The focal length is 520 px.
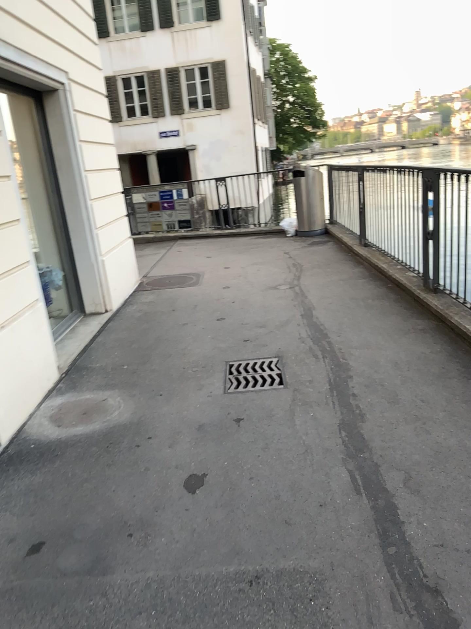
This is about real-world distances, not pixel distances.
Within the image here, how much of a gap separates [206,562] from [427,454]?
112 cm

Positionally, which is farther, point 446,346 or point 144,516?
point 446,346

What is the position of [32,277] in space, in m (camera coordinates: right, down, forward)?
(-1.34, -0.23, 3.44)

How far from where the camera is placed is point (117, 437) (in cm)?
282

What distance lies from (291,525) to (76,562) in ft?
2.68

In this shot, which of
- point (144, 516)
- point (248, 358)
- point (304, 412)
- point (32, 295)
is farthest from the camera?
point (248, 358)

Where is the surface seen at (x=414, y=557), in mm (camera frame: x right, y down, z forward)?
(606, 832, 1781)

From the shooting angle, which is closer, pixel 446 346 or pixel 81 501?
pixel 81 501

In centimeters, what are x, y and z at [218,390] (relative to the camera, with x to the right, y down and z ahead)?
(-11, 49, 331)

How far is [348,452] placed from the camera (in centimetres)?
246

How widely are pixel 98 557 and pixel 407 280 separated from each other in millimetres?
3905

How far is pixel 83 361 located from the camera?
13.1ft

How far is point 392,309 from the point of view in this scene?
447 centimetres

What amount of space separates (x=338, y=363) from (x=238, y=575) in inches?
75.7

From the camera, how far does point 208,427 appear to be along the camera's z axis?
2.85 m

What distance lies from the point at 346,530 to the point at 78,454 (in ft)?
4.66

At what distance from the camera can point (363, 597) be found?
5.43 ft

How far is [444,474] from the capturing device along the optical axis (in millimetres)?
2211

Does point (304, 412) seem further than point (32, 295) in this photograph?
No

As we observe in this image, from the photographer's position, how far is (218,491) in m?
2.27

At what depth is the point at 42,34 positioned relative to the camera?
4.28 metres

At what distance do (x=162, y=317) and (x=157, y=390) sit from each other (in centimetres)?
167

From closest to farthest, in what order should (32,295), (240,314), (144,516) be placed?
(144,516), (32,295), (240,314)
